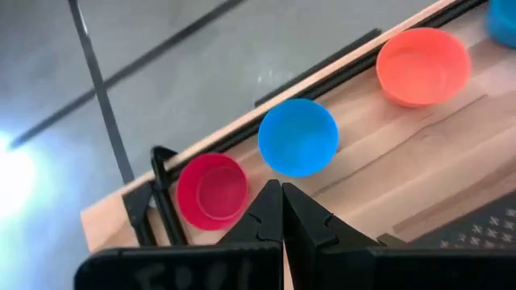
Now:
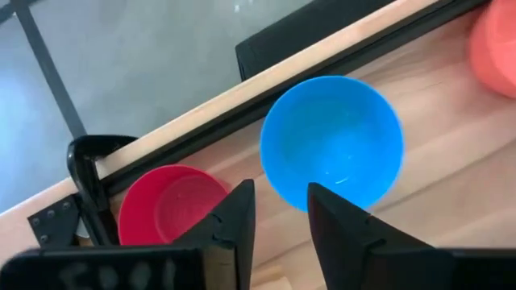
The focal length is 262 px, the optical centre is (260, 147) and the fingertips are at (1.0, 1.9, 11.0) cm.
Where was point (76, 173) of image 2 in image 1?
[155, 166]
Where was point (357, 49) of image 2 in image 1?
[315, 86]
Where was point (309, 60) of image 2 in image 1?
[288, 95]
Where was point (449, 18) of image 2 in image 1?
[368, 65]
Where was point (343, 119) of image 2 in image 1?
[305, 127]
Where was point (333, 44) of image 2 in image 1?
[301, 85]
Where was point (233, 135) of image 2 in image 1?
[247, 140]
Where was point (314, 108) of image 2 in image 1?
[290, 120]
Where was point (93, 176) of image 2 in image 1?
[162, 169]
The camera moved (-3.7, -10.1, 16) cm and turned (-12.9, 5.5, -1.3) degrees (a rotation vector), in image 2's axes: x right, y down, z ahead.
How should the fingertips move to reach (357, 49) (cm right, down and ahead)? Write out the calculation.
Match in image 1: (315, 86)
Lens distortion: small
Without the rotation = (315, 86) rotated by (12.9, -5.5, 1.3) degrees = (295, 22)
Parallax in x = 295 - 357 = -62 px
Pixels from centre = 295 - 260 = 35 px
Depth = (focal length * move right - pixels from centre * move ahead) / parallax = (262 * (-3.7) - 35 * 16) / (-62) = (-969.4 - 560) / (-62) = -1529.4 / (-62) = 24.7 cm
Right of the camera ≈ 9.3 cm
Down from the camera ≈ -9.3 cm
From the fingertips = (right, down, depth) - fingertips = (9.3, -9.3, 24.7) - (1.0, 1.9, 11.0) = (8.3, -11.2, 13.7) cm
Is that point where the fingertips would close? no
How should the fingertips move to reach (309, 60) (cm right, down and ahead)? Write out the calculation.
Match in image 1: (288, 95)
Lens distortion: small
Without the rotation = (288, 95) rotated by (12.9, -5.5, 1.3) degrees = (266, 31)
Parallax in x = 266 - 309 = -43 px
Pixels from centre = 266 - 260 = 6 px
Depth = (focal length * move right - pixels from centre * move ahead) / parallax = (262 * (-3.7) - 6 * 16) / (-43) = (-969.4 - 96) / (-43) = -1065.4 / (-43) = 24.8 cm
Right of the camera = (x - centre x) * depth / focal length = (309 - 260) * 24.8 / 262 = 4.6 cm
Down from the camera = (y - centre y) * depth / focal length = (60 - 147) * 24.8 / 262 = -8.2 cm
From the fingertips = (right, down, depth) - fingertips = (4.6, -8.2, 24.8) - (1.0, 1.9, 11.0) = (3.6, -10.1, 13.8) cm
Is that point where the fingertips would close? no
